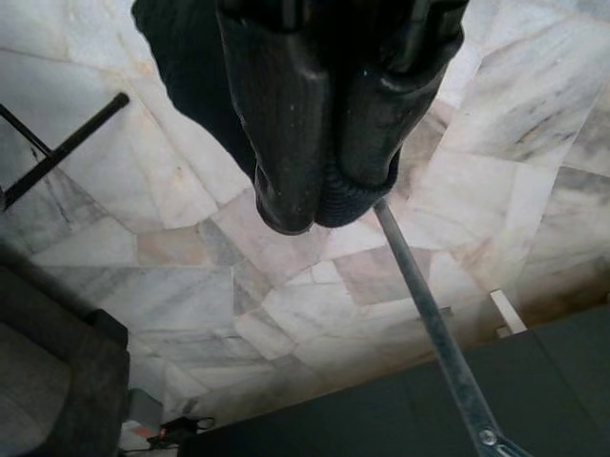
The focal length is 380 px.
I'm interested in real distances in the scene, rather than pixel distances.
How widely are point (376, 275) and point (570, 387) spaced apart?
550mm

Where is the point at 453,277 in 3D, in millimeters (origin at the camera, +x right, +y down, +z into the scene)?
(471, 138, 1201)

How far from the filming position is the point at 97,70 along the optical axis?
72.5cm

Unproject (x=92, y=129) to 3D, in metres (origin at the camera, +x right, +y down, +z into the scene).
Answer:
(-0.399, -0.198, 0.707)

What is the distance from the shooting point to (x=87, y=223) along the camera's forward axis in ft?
3.087

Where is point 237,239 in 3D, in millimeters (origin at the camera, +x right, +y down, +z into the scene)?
(-181, 14, 1020)

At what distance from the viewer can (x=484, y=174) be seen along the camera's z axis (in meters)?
0.952

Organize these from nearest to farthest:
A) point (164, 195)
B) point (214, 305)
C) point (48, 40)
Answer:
point (48, 40) < point (164, 195) < point (214, 305)

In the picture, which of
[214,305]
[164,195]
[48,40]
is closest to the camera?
[48,40]

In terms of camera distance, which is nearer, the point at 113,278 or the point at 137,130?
the point at 137,130

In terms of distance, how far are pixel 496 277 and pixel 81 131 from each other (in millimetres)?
1205

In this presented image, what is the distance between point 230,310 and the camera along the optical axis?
3.974 ft

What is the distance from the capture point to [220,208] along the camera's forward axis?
95.1 cm

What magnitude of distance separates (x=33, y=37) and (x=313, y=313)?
0.991m

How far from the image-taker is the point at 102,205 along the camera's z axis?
915 mm

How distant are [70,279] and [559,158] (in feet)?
4.393

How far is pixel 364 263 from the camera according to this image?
112.3 cm

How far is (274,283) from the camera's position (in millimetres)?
1146

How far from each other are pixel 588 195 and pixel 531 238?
0.181 meters

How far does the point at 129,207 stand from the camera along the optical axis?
92.6 centimetres

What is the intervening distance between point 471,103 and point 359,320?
30.51 inches

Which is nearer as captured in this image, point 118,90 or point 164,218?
point 118,90

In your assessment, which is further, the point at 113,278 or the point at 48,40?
the point at 113,278
